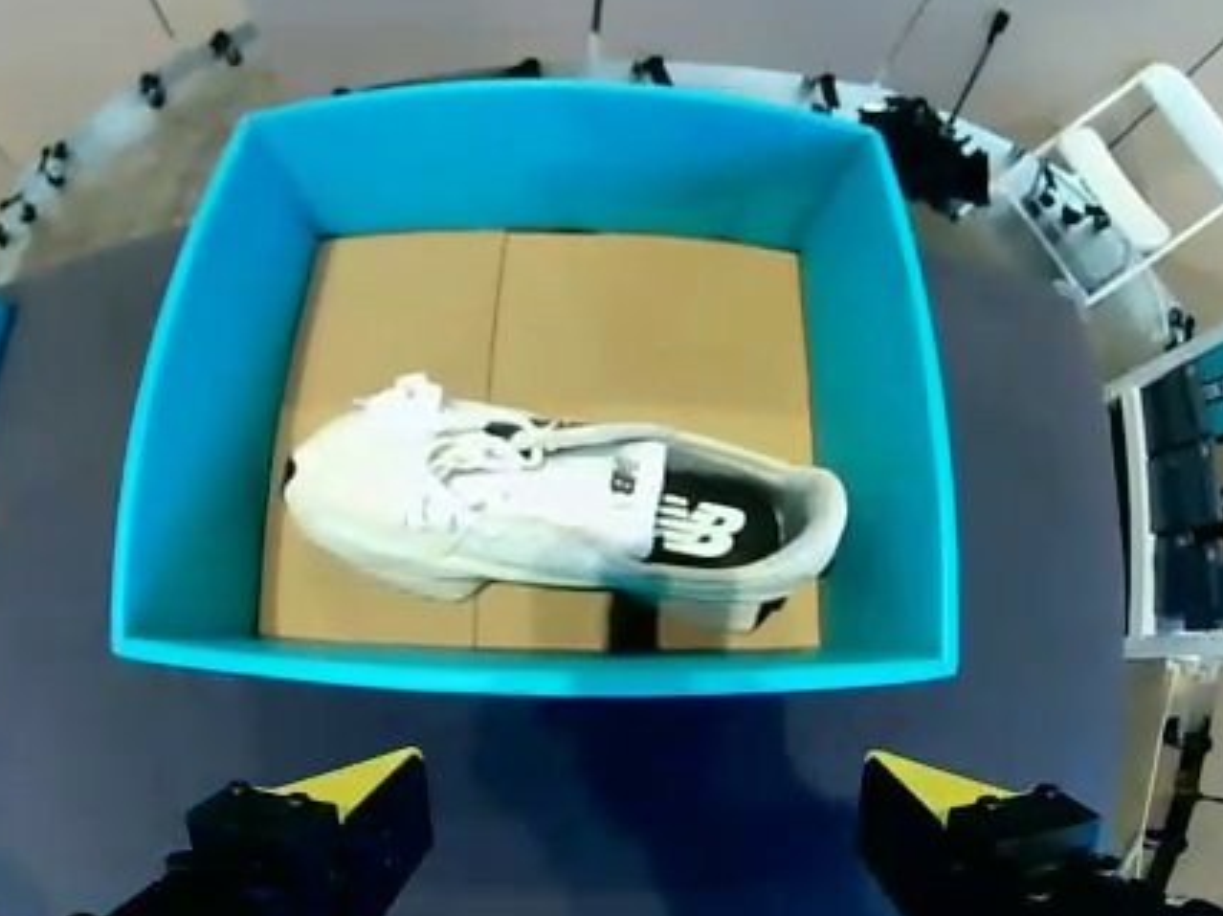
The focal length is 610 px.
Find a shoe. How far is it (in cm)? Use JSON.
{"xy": [437, 495], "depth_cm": 26.4}
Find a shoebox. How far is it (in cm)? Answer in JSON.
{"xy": [615, 325], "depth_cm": 37.6}
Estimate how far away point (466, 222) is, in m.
0.364
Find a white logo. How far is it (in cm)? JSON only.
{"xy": [699, 532], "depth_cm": 31.9}
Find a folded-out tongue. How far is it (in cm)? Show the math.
Pixel: (601, 489)
Endpoints: (522, 480), (658, 502)
Span in the image = √((658 - 522)² + (502 - 480)²) = 138 px
Physical span ≈ 6.1 cm
Distance = focal length · physical span / span in the image = 610 · 6.1 / 138 = 27.0 cm
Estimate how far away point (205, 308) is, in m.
0.236
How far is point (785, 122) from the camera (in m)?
0.272
